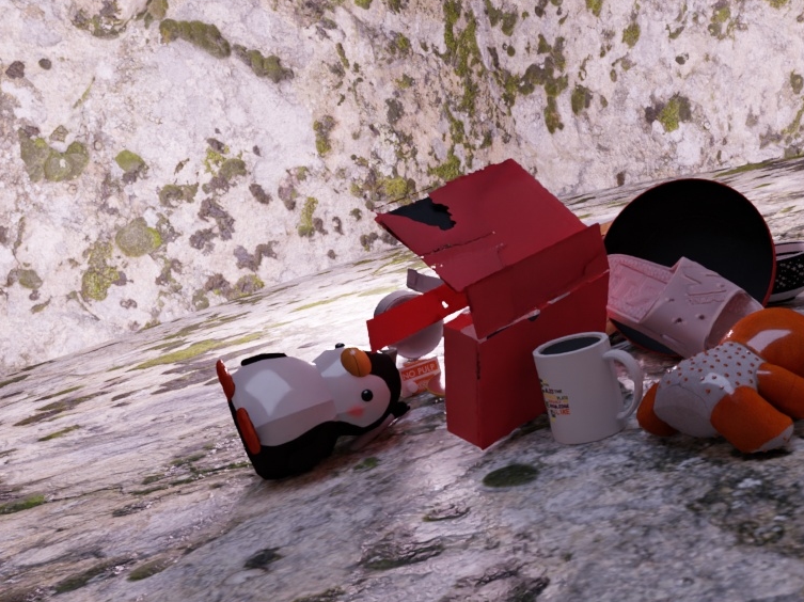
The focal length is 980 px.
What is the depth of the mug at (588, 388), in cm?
94.4
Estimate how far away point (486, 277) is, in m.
0.940
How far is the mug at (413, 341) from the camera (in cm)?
132.2
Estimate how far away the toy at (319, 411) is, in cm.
108.3
